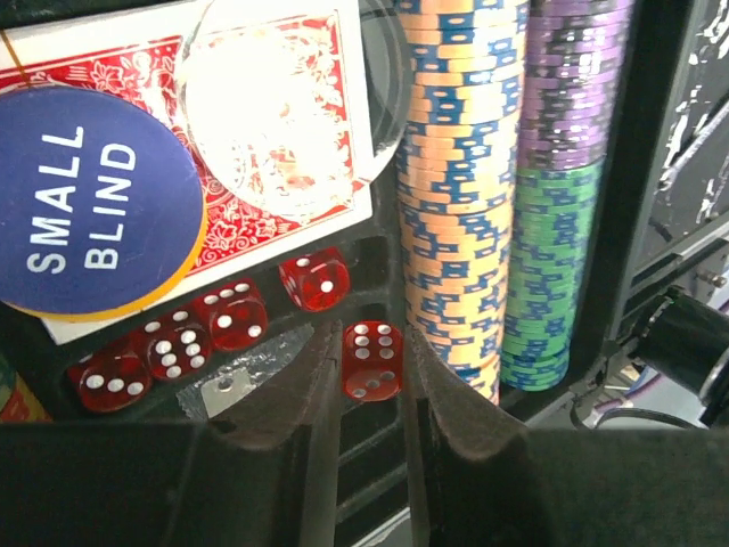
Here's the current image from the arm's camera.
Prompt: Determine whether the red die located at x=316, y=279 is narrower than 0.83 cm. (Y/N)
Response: N.

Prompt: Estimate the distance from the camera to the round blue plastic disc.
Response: 9.5 cm.

